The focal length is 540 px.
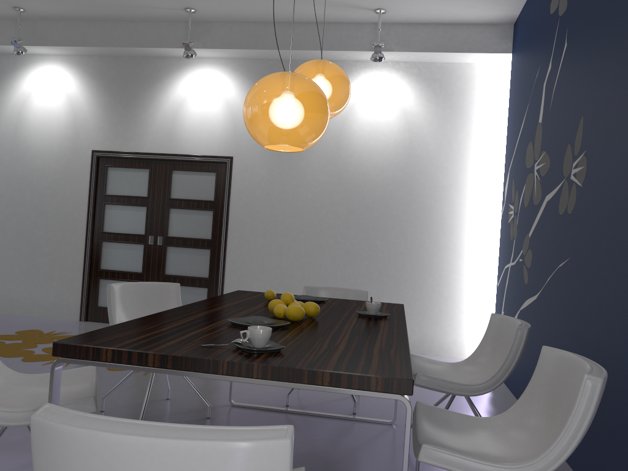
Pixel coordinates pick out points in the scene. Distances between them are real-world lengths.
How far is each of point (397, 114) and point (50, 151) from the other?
13.8ft

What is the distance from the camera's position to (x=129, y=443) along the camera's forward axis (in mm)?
948

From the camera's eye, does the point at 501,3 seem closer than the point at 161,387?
No

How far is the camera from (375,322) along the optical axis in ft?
8.60

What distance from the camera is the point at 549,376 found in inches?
82.5

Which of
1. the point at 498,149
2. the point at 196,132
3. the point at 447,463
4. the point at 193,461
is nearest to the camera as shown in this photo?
the point at 193,461

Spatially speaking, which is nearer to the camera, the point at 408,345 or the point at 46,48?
the point at 408,345

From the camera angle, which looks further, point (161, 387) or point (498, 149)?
point (498, 149)

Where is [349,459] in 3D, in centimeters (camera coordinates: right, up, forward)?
(19, -120, 292)

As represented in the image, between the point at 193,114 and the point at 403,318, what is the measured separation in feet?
14.4

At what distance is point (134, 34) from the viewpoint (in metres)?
6.17

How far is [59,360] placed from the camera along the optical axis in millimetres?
1712

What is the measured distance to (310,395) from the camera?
160 inches

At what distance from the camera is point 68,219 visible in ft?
21.6

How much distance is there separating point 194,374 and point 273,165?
4722mm

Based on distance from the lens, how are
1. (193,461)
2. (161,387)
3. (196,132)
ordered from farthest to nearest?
(196,132) → (161,387) → (193,461)

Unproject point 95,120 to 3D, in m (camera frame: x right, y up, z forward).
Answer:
(-2.63, 1.38, 6.55)

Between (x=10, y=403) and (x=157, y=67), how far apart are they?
5160 millimetres

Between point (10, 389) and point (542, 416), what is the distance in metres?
2.09

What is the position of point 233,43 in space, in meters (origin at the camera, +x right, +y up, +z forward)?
(-0.88, 2.11, 5.99)

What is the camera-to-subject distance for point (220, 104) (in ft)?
20.7

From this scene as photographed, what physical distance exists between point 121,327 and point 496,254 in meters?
4.64

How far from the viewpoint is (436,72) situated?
234 inches
